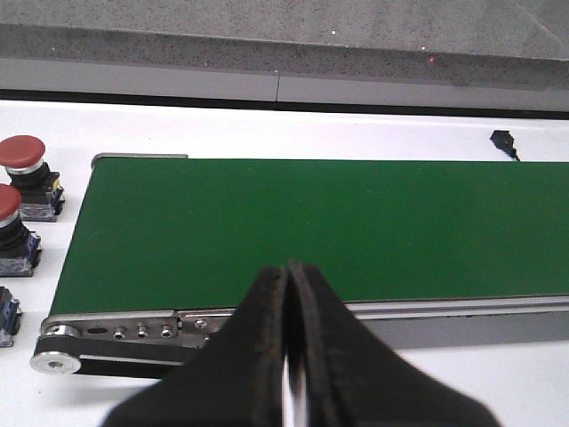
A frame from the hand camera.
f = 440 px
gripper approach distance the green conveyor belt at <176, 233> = 20 cm.
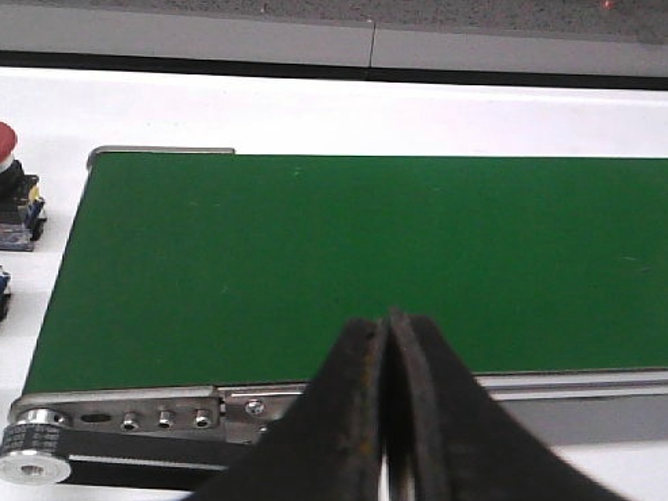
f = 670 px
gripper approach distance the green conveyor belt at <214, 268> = 20 cm.
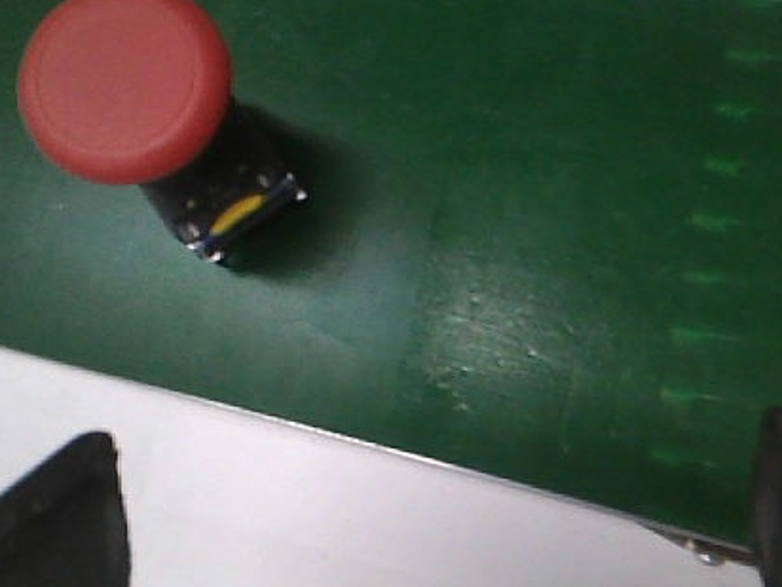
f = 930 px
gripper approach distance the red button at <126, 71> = 7 cm.
